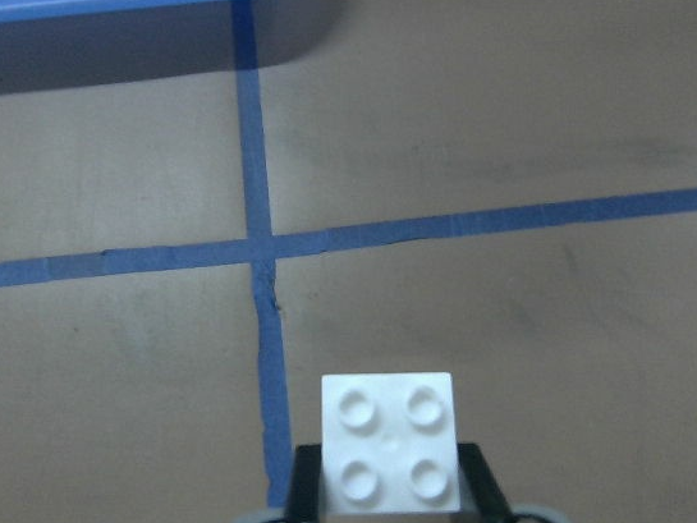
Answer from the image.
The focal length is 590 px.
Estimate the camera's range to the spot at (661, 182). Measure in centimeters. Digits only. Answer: 24.5
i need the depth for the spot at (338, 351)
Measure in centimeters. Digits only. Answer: 22.2
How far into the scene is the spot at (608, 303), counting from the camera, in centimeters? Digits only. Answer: 22.8
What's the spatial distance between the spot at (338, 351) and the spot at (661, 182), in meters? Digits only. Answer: 0.150
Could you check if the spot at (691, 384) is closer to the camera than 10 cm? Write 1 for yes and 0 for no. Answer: 0
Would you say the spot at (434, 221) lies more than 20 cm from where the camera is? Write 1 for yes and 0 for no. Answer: 1
